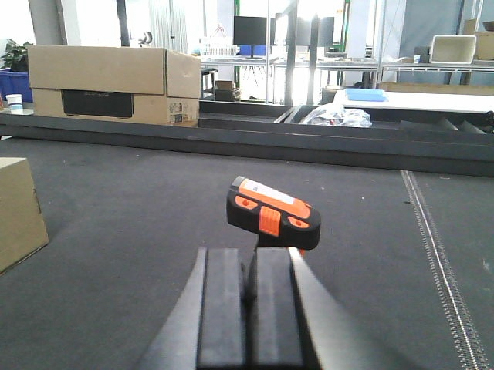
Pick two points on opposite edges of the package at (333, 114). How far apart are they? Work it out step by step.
True size ≈ 26.6 cm
Endpoints: (310, 113), (369, 116)
Size in the image = sqrt((369 - 310)^2 + (116 - 113)^2) = 59 px
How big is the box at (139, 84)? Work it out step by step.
True size ≈ 53.9 cm
Endpoints: (30, 78), (199, 88)
Size in the image = sqrt((199 - 30)^2 + (88 - 78)^2) = 169 px
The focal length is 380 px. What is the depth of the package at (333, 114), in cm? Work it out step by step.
Distance from the camera = focal length * true size / size in the image = 380 * 26.6 / 59 = 171.3 cm
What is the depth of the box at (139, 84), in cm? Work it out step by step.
Distance from the camera = focal length * true size / size in the image = 380 * 53.9 / 169 = 121.2 cm
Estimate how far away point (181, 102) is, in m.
1.244
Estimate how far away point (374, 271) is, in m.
0.582
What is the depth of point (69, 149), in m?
1.181
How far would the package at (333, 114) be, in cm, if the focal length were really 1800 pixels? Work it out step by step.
Distance from the camera = focal length * true size / size in the image = 1800 * 26.6 / 59 = 811.5 cm
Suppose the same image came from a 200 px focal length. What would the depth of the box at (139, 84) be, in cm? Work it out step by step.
Distance from the camera = focal length * true size / size in the image = 200 * 53.9 / 169 = 63.8 cm
